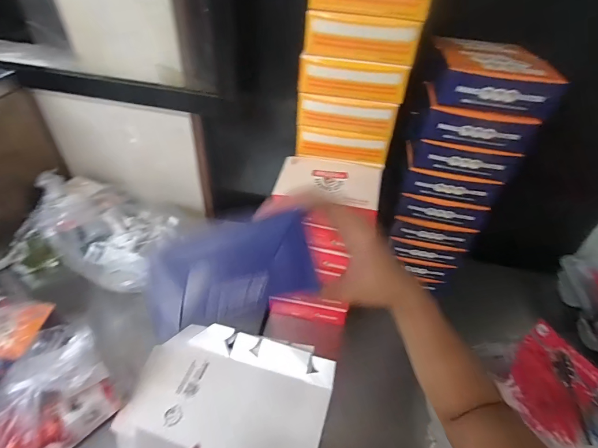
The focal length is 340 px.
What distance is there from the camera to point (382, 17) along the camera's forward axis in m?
0.50

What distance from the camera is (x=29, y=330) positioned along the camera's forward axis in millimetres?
664

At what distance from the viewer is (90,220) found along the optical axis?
919 mm

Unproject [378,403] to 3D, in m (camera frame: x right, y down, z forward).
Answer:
(0.162, 0.367, 0.716)

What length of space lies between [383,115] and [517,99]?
20.4 centimetres

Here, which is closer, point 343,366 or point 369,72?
point 369,72

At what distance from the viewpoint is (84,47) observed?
78.2 cm

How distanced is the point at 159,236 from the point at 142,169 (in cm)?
25.3

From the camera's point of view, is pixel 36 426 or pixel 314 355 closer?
pixel 36 426

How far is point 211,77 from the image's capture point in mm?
780

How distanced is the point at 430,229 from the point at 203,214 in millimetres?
646

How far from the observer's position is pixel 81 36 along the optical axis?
2.519 ft

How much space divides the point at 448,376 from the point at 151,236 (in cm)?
77.6

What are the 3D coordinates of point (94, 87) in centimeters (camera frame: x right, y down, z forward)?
(-51.1, -34.2, 85.1)

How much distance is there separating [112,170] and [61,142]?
0.490 ft

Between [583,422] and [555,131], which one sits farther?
[555,131]

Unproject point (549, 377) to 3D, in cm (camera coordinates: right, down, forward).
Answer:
(49.5, 30.2, 68.8)

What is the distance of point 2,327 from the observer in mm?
651

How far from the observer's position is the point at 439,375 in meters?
0.37

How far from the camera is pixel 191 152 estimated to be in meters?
0.93

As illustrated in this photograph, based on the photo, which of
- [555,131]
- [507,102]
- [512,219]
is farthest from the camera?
[512,219]

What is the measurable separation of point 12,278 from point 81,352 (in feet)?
1.69

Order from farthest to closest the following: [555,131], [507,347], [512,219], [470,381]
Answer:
1. [512,219]
2. [555,131]
3. [507,347]
4. [470,381]
